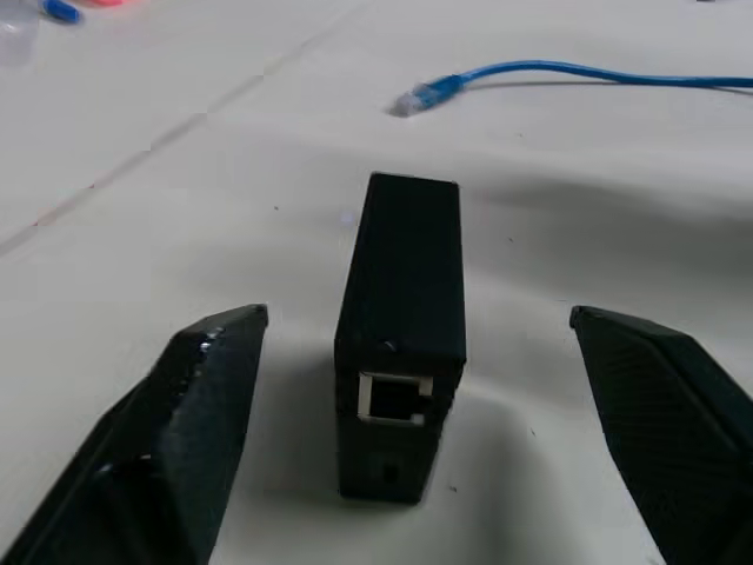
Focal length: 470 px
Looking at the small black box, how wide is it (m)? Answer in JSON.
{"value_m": 0.021}

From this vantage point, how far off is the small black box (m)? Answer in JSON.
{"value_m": 0.074}

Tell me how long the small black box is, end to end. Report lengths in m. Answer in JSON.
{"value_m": 0.071}

